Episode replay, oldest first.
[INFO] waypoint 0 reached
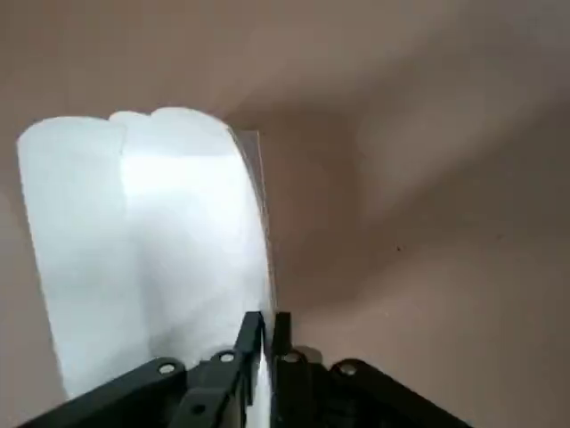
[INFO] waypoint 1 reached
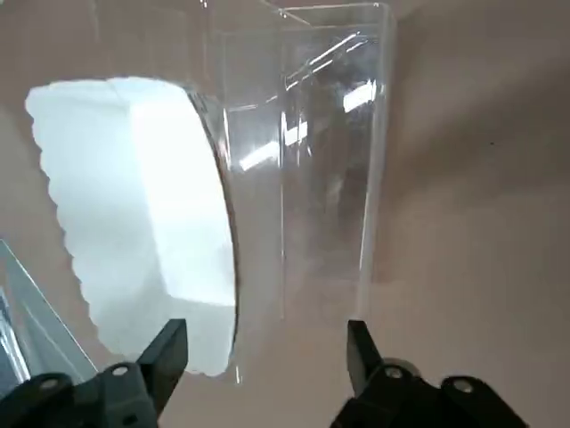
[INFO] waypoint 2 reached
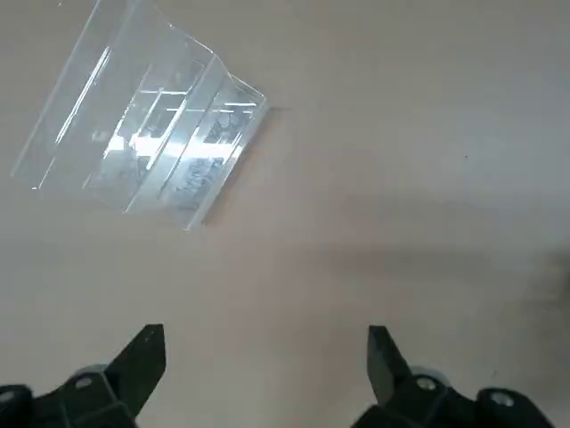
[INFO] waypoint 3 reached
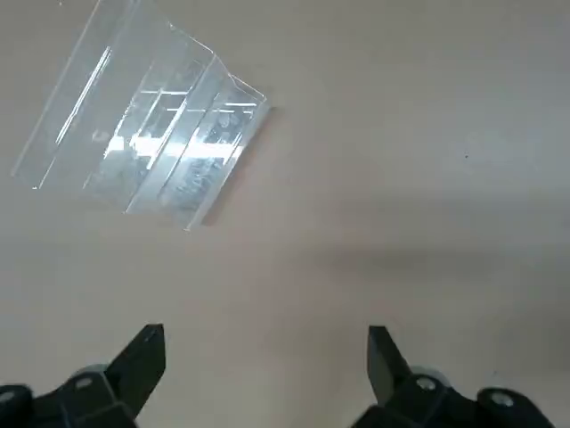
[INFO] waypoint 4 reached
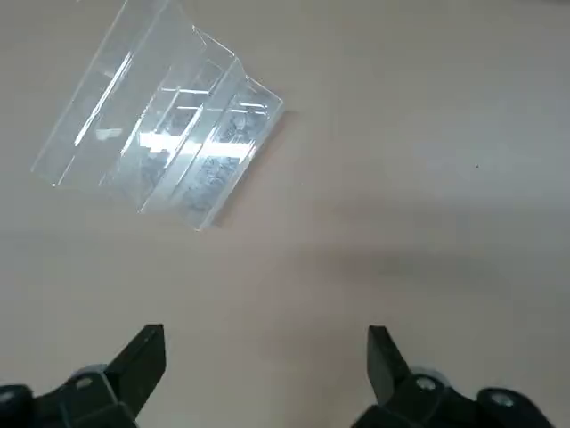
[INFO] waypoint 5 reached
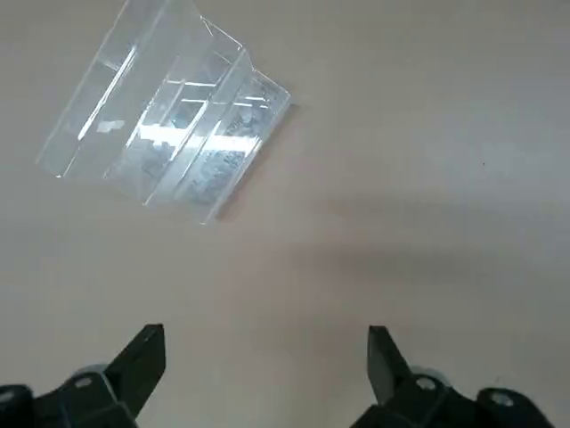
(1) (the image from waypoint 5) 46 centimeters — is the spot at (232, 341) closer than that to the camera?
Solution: No
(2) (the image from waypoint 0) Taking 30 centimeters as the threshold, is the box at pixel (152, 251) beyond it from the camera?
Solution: No
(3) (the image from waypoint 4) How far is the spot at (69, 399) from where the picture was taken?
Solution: Roughly 9.0 centimeters.
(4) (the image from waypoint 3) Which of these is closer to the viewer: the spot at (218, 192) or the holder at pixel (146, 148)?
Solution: The closer one is the holder at pixel (146, 148).
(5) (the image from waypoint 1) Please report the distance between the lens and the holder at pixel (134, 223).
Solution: Depth: 22.9 centimeters.
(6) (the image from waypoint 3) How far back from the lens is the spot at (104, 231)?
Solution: The camera is 60.1 centimeters from the spot at (104, 231).
